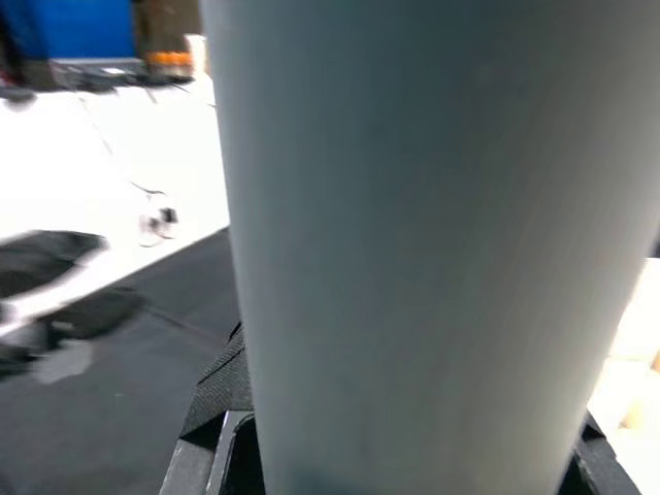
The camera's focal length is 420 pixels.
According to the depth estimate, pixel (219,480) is 2.4 in from the camera.
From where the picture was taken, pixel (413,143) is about 1.5 in away.
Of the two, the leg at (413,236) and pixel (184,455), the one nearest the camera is the leg at (413,236).
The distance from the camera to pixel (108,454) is 12.1 in.
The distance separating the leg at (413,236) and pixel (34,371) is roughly 18.1 in.
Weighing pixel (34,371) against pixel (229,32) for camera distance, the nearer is pixel (229,32).
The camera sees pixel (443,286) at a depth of 1.7 in.
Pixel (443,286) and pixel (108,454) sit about 13.8 in from each other.
